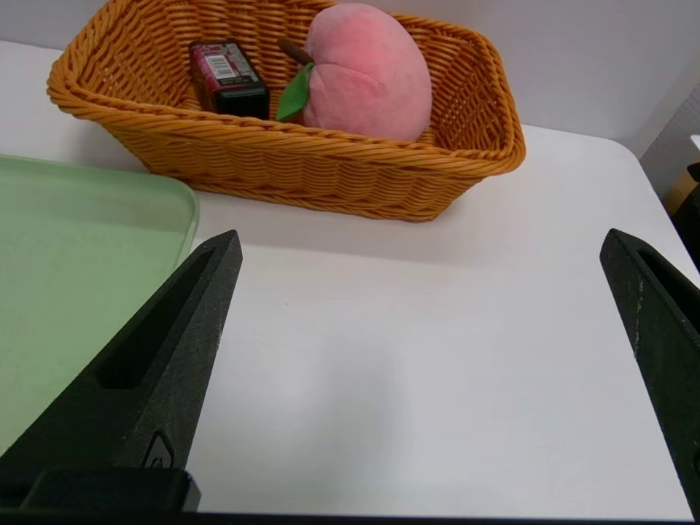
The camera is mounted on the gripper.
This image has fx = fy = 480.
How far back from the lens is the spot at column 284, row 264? 336 millimeters
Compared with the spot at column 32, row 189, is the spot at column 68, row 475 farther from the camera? no
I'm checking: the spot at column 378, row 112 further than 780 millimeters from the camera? no
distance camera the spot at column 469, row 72 405 millimeters
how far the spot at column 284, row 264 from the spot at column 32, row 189 185 millimeters
